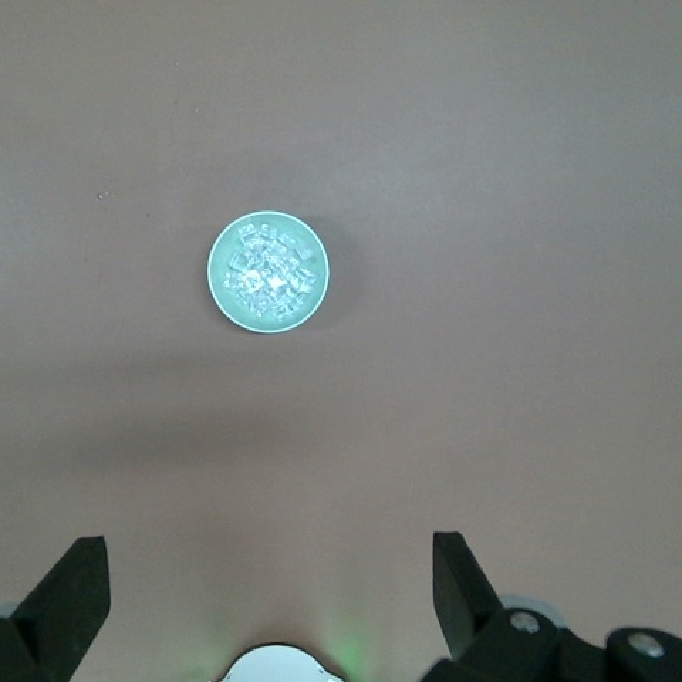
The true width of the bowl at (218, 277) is 0.136 m.
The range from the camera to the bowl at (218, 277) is 0.628 m.
